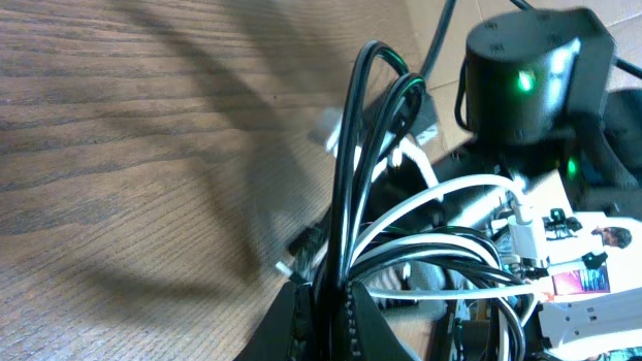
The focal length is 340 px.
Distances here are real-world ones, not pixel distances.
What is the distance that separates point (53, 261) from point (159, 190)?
6.0cm

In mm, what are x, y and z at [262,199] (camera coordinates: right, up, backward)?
(-45, -15, -261)

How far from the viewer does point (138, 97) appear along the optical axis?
0.627ft

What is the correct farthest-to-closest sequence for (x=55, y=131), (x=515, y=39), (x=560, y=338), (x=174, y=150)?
1. (x=560, y=338)
2. (x=174, y=150)
3. (x=515, y=39)
4. (x=55, y=131)

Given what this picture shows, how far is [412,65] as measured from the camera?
2.734 feet

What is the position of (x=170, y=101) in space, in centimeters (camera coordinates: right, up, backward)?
(-9.3, 4.9, -20.9)

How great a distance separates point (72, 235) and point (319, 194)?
21.3cm

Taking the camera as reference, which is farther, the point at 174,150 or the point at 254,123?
the point at 254,123

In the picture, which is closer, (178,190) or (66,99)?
(66,99)

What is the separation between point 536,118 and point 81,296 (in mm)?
250

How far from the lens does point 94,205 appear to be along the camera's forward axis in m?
0.159

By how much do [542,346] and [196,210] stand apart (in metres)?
0.473

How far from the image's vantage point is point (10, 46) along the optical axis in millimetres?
146

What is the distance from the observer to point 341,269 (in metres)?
0.088

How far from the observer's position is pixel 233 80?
0.863ft

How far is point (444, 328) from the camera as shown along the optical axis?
0.519 meters

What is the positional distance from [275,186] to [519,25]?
0.198 metres

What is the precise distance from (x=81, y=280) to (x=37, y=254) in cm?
2.0

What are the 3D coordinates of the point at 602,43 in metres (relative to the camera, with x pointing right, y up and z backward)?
(0.141, 0.069, -0.165)

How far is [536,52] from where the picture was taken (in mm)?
168

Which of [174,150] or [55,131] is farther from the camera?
[174,150]

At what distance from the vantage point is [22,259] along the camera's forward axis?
0.133 metres

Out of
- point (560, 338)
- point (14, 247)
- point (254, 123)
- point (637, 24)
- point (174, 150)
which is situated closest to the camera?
point (14, 247)
